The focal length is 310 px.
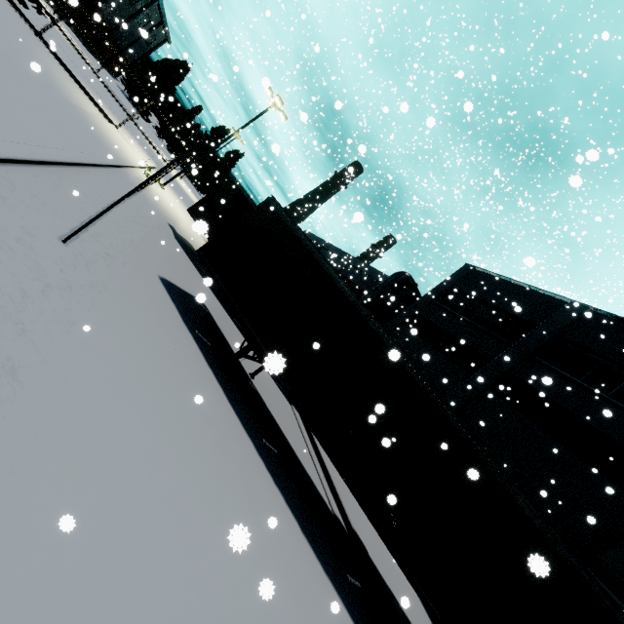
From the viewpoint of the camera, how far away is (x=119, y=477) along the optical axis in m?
3.60

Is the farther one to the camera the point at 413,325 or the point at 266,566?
the point at 413,325

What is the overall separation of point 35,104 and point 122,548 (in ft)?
38.3

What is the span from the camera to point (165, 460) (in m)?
4.42

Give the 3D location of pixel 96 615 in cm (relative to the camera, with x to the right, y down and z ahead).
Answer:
(-176, 248, 255)

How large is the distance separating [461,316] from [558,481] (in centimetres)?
1077

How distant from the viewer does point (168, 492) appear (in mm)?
4086

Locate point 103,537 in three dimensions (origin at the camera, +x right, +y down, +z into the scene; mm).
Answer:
(-2005, 2175, 3006)

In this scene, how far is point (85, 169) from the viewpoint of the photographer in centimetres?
951

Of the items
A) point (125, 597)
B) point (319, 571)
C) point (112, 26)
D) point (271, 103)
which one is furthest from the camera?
point (112, 26)

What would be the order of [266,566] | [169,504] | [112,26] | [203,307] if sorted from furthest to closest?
[112,26], [203,307], [266,566], [169,504]

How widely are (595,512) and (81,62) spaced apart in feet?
161

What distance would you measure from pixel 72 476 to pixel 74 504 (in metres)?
0.28

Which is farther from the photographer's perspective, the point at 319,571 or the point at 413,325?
the point at 413,325

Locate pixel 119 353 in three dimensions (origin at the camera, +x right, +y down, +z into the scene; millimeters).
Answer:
(-3178, 684, 5148)

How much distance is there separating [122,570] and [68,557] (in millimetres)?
548

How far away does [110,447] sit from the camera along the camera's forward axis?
3.76 m

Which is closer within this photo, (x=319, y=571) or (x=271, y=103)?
(x=319, y=571)

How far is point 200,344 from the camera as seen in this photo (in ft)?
28.4

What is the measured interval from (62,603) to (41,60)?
2080 cm

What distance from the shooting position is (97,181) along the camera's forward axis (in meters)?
9.79

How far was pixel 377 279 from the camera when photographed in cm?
2966

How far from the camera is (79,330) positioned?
4.63 m
